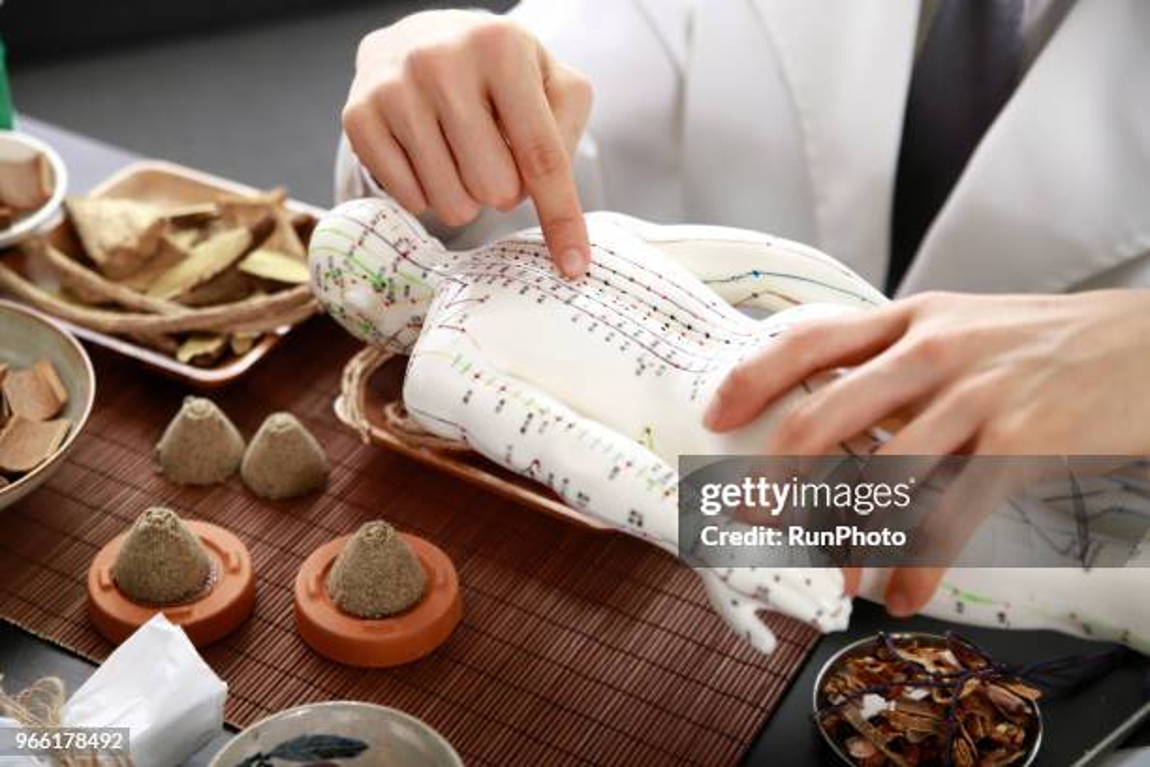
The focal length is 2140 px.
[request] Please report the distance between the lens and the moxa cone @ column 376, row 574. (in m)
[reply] Close to 0.77 meters.
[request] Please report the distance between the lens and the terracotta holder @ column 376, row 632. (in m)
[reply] Close to 0.77 meters.
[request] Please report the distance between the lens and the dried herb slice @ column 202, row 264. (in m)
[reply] Close to 0.94 meters.
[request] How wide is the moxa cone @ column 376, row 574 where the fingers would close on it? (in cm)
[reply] It measures about 3 centimeters.
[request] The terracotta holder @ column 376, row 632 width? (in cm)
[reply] 6 centimeters
